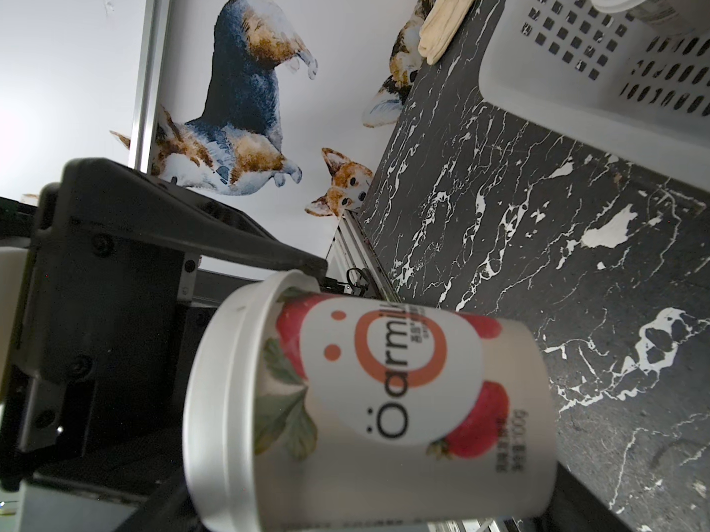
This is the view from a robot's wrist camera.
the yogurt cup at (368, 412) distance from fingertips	4 cm
